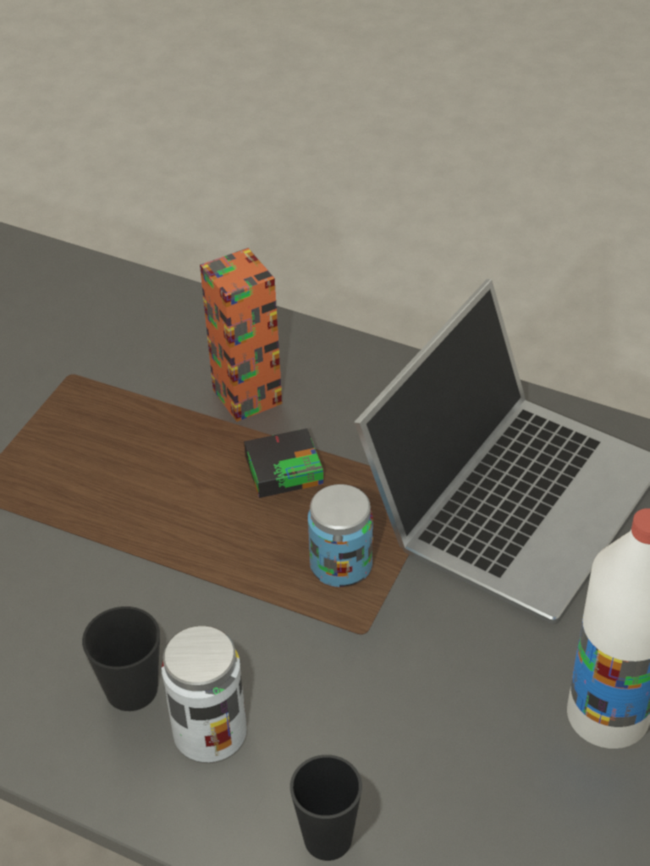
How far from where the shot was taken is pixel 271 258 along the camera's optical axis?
10.730 feet

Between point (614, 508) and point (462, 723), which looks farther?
point (614, 508)

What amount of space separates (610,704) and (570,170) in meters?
2.318

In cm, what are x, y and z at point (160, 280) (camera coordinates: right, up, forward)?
(-24.1, 22.4, 203.3)

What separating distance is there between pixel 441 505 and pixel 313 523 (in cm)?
19.9

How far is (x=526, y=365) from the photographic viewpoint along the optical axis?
2986 mm

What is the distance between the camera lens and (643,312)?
10.181ft

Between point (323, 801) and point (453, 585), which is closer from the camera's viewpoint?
point (323, 801)

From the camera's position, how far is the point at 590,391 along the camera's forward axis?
2.924 m

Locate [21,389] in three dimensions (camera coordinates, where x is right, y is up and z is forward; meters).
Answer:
(-0.409, 0.059, 1.872)

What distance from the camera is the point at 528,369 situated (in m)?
2.978

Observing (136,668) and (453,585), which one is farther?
(453,585)

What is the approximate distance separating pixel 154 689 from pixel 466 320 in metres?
0.578

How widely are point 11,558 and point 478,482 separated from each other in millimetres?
574

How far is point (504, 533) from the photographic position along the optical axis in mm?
1654

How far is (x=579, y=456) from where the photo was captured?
1.743 m

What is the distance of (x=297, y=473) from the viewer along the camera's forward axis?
170.9cm
